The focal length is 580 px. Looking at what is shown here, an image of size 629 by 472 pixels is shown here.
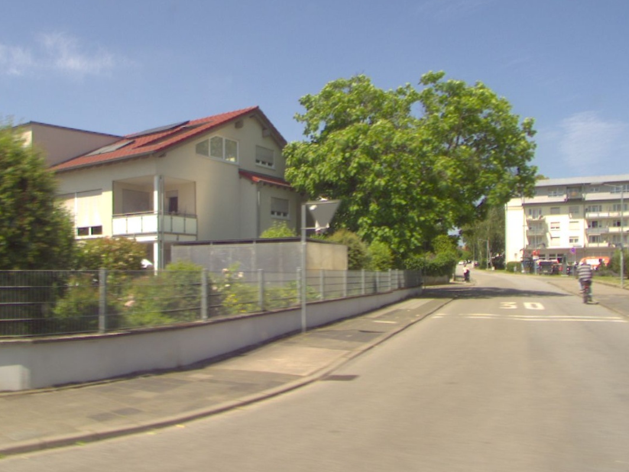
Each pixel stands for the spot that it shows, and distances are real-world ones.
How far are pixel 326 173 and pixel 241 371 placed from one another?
22.1 m

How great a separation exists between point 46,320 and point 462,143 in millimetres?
26022

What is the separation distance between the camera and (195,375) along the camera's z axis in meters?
8.51

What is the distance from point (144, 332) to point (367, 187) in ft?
74.1

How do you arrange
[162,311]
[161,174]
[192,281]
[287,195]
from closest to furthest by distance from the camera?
[162,311] < [192,281] < [161,174] < [287,195]

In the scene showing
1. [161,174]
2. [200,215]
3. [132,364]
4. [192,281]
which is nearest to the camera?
[132,364]

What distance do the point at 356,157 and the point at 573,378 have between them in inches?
1017

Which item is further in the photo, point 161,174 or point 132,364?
point 161,174

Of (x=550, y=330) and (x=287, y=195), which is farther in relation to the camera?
(x=287, y=195)

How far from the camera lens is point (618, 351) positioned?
11689mm

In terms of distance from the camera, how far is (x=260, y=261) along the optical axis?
19.3 m

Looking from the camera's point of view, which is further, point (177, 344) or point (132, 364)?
point (177, 344)

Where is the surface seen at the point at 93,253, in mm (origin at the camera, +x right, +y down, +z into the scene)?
(-4470, 326, 11251)

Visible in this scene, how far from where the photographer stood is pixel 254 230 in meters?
30.7

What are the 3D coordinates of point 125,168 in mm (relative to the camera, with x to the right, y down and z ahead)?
(-8966, -3090, 26693)

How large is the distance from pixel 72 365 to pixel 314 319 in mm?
8921

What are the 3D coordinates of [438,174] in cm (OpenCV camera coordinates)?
(552, -269, 2803)

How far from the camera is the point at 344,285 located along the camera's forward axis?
61.9 feet

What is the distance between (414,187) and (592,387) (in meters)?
23.9

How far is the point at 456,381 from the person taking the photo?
8418 millimetres

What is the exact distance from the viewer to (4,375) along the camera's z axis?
6.67 m

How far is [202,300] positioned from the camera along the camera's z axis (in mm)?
11573

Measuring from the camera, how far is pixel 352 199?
3257cm
